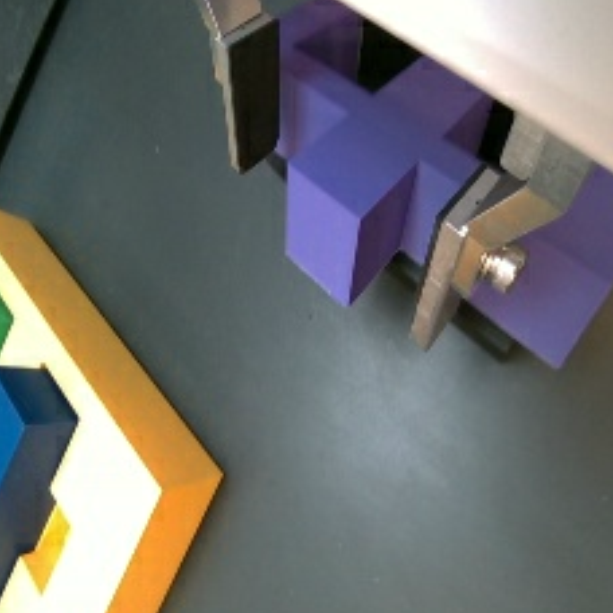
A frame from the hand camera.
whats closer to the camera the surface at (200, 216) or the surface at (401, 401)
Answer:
surface at (401, 401)
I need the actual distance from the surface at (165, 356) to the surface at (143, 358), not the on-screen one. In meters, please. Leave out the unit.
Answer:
0.018
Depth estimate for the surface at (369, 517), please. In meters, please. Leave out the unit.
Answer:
0.207
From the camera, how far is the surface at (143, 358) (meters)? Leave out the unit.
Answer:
0.273
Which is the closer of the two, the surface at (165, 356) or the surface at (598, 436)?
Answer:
surface at (598, 436)
